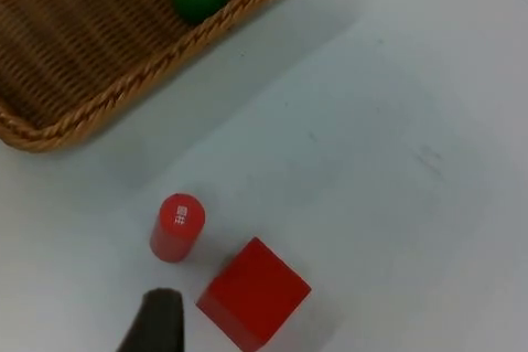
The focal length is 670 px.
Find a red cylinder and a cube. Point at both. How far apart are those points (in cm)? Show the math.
Red cylinder: pixel (181, 215), depth ≈ 41.1 cm
Cube: pixel (249, 300), depth ≈ 40.8 cm
Gap across the image ≈ 6.6 cm
Depth gap = 41.1 - 40.8 = 0.3 cm
Distance = √(gap across the image² + depth gap²) = √(6.6² + 0.3²) = 6.6 cm
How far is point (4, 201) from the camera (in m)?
0.47
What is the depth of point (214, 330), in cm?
44.8
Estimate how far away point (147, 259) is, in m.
0.46
